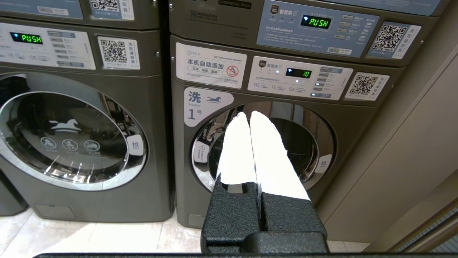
### To bring the blue label seen at (299, 27) to the drying-instruction label seen at (210, 66), is the motion to the right or to the left in the image?
Left.

### I need to know whether the drying-instruction label seen at (210, 66) is too wide for fingers that open to 4 cm. Is it? Write 1 for yes and 0 for no.
1

### Should the drying-instruction label seen at (210, 66) go down or up in the frame in order to reach the blue label seen at (299, 27)?
Up.

